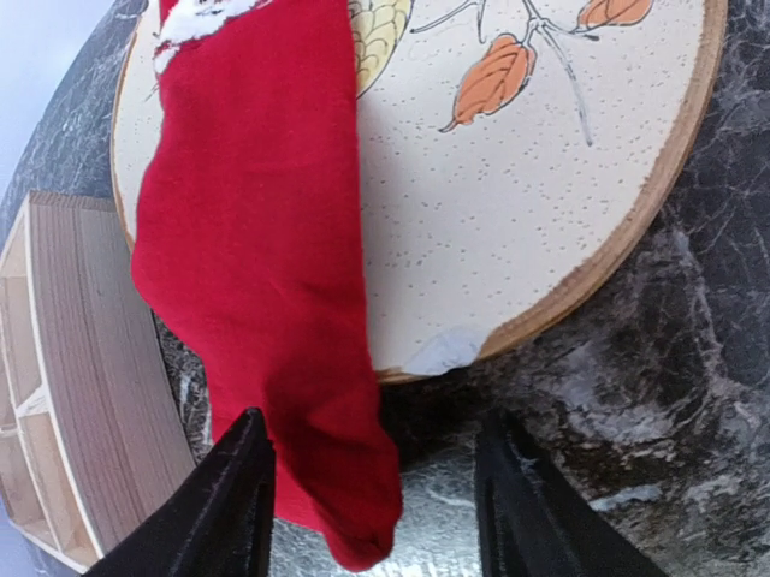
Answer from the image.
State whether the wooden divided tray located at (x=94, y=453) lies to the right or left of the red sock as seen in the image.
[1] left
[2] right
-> 1
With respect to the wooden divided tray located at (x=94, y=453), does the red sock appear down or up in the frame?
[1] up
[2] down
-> 1
